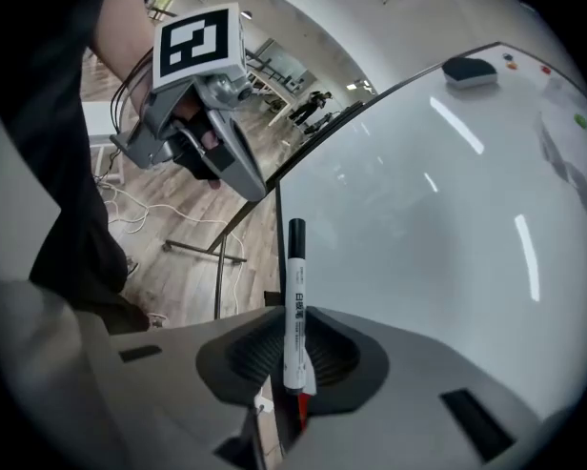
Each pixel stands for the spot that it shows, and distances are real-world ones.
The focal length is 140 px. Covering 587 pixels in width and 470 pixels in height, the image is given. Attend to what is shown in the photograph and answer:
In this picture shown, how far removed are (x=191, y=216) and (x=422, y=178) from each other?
4.135 feet

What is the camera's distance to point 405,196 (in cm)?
16.3

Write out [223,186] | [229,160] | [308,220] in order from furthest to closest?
[223,186] → [308,220] → [229,160]

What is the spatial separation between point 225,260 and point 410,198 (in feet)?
3.774

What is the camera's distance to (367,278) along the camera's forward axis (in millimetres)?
172

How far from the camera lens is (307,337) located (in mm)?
102

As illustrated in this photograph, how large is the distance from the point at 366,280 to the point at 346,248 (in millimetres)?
56

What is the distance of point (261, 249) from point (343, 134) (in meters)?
1.210

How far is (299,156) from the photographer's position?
378 millimetres

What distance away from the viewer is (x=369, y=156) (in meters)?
0.221

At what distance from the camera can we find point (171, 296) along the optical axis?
67.5 centimetres

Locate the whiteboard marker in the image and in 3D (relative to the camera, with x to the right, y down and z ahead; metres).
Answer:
(294, 302), at (0.001, 0.057, 0.114)

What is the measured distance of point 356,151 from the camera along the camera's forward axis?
24.4cm

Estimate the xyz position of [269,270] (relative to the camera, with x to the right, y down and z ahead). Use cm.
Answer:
(-22.7, 33.0, 131.6)

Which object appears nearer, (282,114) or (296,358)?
(296,358)

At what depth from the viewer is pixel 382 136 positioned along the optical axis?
0.209m

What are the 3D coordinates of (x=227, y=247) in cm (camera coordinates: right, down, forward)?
(-53.8, 10.0, 111.0)

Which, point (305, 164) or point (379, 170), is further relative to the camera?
point (305, 164)
